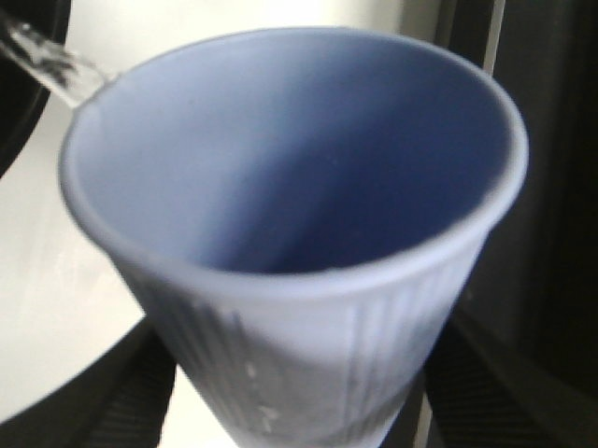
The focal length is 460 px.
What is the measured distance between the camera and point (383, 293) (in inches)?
2.59

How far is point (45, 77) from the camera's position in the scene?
0.17 metres

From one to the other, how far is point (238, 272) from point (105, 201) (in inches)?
2.35

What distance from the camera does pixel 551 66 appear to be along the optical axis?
0.30 m

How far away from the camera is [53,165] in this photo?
352mm

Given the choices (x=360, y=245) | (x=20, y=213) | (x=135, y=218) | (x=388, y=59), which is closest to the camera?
(x=135, y=218)

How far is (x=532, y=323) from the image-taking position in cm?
30.1

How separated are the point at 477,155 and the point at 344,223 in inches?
2.35

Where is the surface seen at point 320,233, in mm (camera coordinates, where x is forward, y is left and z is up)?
(152, -6, -6)

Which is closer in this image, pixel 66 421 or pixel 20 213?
pixel 66 421

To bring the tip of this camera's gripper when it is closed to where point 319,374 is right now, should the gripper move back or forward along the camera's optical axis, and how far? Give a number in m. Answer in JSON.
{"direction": "back", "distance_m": 0.037}

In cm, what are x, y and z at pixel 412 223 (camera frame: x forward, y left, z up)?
(12.3, -3.0, -0.2)

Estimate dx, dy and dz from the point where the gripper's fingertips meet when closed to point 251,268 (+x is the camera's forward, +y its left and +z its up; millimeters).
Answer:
(30, 17, 14)

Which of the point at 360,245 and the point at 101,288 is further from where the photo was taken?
the point at 101,288

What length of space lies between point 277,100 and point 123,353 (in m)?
0.07

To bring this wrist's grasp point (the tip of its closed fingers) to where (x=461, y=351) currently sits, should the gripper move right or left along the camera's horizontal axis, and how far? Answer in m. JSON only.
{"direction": "right", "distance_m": 0.030}

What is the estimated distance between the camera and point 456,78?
0.340 ft

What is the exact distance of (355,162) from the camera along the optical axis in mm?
136

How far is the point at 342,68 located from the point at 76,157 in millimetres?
70

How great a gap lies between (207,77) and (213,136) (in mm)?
15

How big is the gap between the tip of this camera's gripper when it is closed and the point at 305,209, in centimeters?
4.6

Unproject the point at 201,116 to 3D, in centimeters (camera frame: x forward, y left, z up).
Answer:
(11.6, 2.6, 2.5)

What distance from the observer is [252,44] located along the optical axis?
0.12 meters

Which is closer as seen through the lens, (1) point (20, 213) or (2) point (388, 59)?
(2) point (388, 59)

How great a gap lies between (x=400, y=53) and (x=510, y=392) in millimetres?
81

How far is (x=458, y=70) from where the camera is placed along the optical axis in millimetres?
103

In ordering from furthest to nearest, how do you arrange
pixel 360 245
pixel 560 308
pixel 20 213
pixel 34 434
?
pixel 20 213, pixel 560 308, pixel 360 245, pixel 34 434
